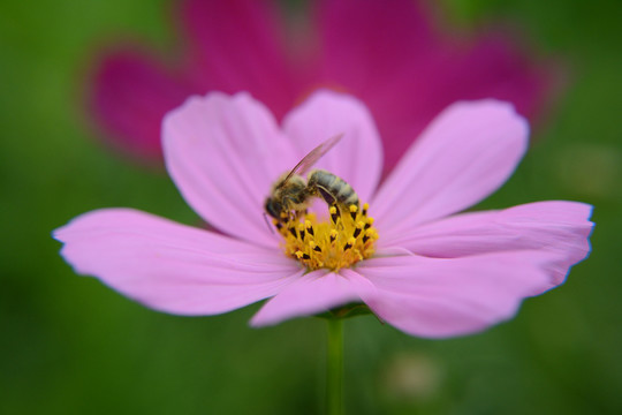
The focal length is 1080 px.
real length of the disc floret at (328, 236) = 1.3 cm
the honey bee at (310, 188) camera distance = 15.5 cm
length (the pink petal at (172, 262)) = 2.9 cm
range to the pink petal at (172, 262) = 13.2 cm
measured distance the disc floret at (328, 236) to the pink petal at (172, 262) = 2.9 cm
